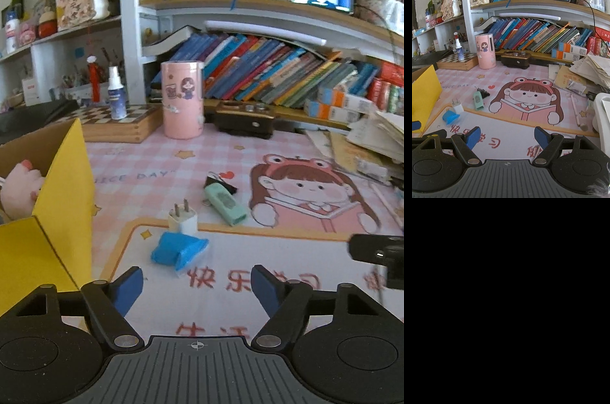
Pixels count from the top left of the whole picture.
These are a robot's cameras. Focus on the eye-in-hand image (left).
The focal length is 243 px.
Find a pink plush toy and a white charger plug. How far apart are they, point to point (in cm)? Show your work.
Pink plush toy: pixel (23, 189), depth ≈ 24.0 cm
White charger plug: pixel (183, 220), depth ≈ 25.8 cm
Difference across the image ≈ 20.3 cm
Depth difference = 25.8 − 24.0 = 1.8 cm
Total distance = √(difference across the image² + depth difference²) = √(20.3² + 1.8²) = 20.4 cm
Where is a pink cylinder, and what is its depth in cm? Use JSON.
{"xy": [183, 100], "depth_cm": 43.6}
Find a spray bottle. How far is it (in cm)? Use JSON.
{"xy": [117, 95], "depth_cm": 44.0}
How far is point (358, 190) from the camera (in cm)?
35.1
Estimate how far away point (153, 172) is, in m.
0.388
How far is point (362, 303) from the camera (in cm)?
7.3
